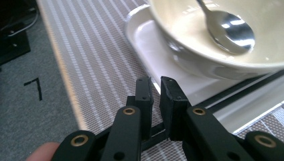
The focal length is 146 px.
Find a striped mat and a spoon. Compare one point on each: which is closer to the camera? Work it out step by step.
Striped mat: at (94, 50), depth ≈ 17.0 cm
Spoon: at (230, 30), depth ≈ 12.5 cm
Comparison: 12.5 < 17.0
Closer: spoon
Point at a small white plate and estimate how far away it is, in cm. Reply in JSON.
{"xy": [147, 44], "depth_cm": 16.6}
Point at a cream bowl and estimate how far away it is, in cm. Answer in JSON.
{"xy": [201, 40], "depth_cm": 14.7}
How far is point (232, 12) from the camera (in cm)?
14.5
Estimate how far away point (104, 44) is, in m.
0.172
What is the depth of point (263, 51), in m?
0.123
